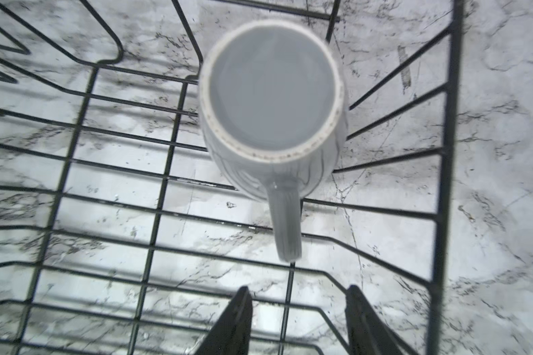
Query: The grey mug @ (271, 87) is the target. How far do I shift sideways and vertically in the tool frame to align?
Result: Move 0.8 centimetres to the left and 7.6 centimetres up.
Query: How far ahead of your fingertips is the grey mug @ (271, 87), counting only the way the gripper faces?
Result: 2.6 centimetres ahead.
